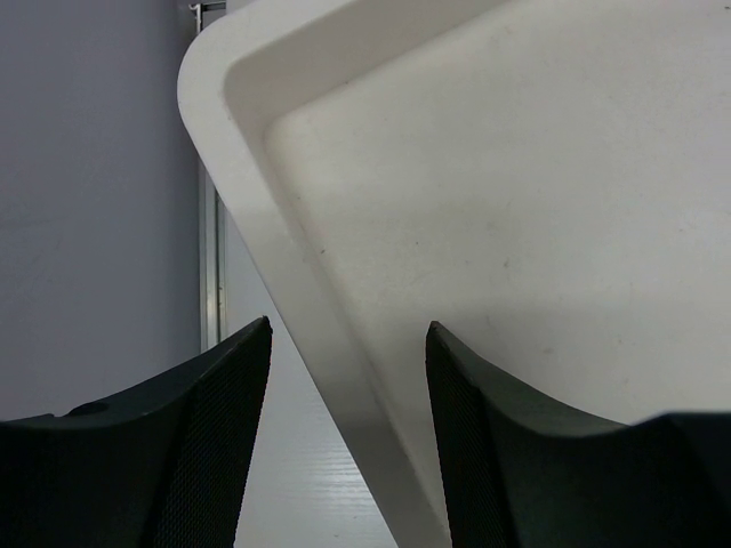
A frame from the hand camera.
whether the spot at column 216, row 29 is farther from the viewer than the spot at column 519, row 70
Return a boolean.
false
whether the spot at column 346, row 434 is farther from the viewer than the spot at column 392, row 308
Return a boolean.
false
whether the spot at column 19, row 55 is farther from the viewer than the spot at column 721, row 137
Return a boolean.
true
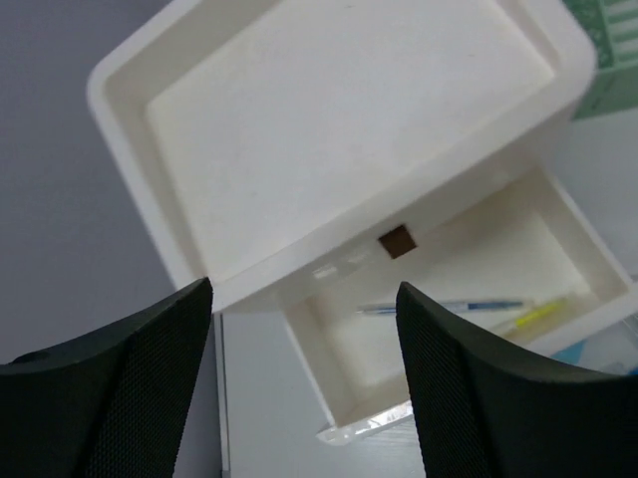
whether the spot at column 184, row 241 is farther from the viewer than the spot at column 20, row 319
Return a boolean.
false
whether the spot at column 149, row 314 is farther from the viewer than the spot at column 42, row 106
Return a boolean.
false
whether the spot at column 170, row 301 is farther from the viewer than the spot at column 495, row 315
Return a boolean.
false
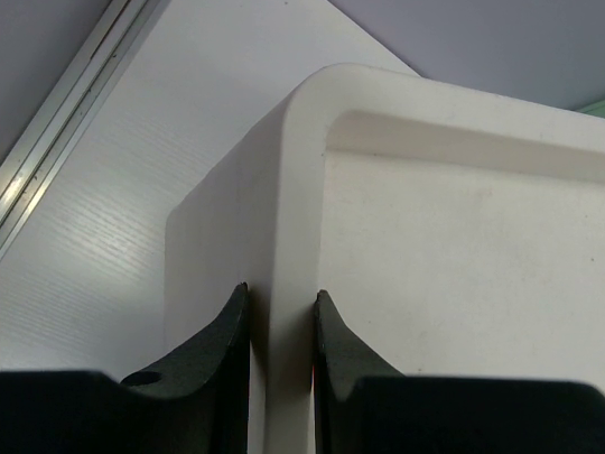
whether the spot at column 406, row 173 is farther from the viewer than the spot at column 191, row 372
Return a boolean.
true
whether the spot at column 189, row 388 is farther from the viewer than the spot at column 10, row 95
Return a boolean.
false
whether the spot at column 238, row 260 is farther from the viewer than the spot at column 552, row 98
Return a boolean.
false
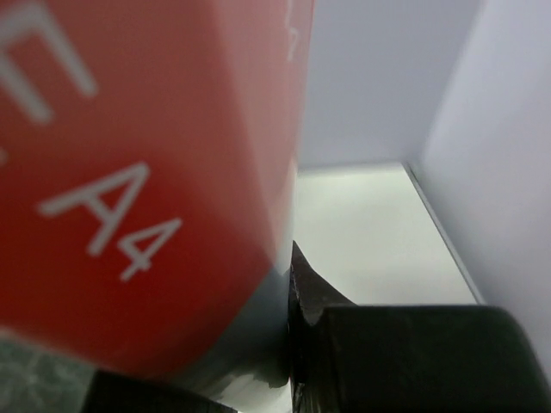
whether the spot at column 318, row 146 is farther from the viewer than the spot at column 336, row 25
Return a boolean.
true
